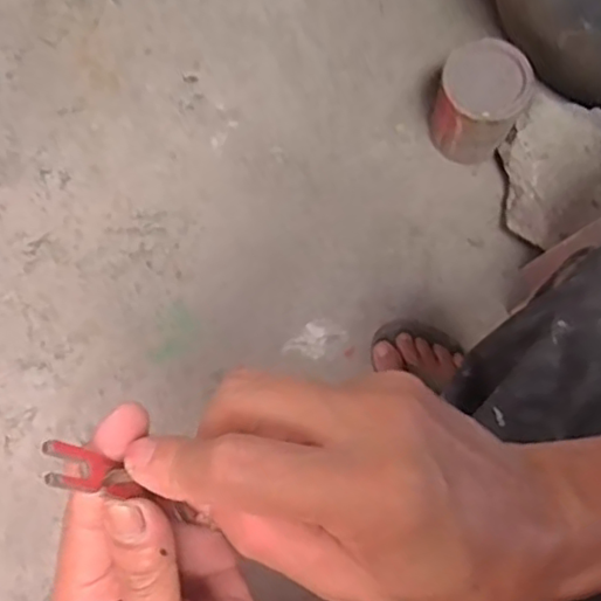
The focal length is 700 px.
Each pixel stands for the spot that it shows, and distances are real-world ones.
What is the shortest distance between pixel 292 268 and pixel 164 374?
20.5cm

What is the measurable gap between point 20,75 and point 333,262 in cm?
47.7

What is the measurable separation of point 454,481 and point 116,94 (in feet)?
2.750

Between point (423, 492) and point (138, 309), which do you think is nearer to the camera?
point (423, 492)

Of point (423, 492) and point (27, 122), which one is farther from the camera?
point (27, 122)

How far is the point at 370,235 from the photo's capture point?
87.2 centimetres

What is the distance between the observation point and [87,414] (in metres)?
0.821

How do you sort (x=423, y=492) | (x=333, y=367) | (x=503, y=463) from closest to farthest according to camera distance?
(x=423, y=492), (x=503, y=463), (x=333, y=367)

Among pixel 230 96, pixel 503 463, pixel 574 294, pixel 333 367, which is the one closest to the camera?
pixel 503 463

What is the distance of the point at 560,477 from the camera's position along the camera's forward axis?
246mm

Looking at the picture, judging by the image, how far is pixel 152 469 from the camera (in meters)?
0.216

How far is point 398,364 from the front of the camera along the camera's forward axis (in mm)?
810

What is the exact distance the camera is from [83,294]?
86.1 cm

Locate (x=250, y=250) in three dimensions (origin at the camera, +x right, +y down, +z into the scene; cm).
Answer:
(-6.2, -6.1, 87.7)

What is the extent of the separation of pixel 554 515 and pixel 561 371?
166mm

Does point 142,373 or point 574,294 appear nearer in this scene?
point 574,294

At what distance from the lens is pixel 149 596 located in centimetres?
23.5

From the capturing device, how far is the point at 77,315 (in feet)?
2.801

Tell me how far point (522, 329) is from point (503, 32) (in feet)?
2.102

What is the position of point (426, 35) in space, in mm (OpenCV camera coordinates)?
(164, -344, 939)

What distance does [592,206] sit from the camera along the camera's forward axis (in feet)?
2.606

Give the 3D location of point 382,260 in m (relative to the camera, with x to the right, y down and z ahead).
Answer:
(0.102, -0.049, 0.866)

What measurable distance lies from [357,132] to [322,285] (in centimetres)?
20.3
